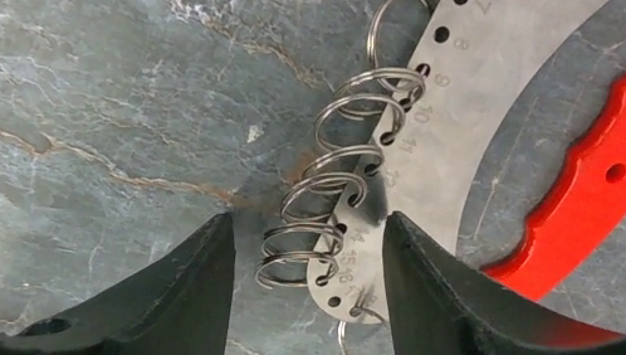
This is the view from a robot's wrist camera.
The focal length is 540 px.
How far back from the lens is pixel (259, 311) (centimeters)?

17.0 centimeters.

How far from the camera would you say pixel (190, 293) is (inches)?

3.8 inches.

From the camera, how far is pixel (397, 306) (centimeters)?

12.3 centimeters.

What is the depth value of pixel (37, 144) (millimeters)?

134 millimeters.

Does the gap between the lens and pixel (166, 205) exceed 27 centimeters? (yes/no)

No.

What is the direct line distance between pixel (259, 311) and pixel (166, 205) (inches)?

1.8 inches.

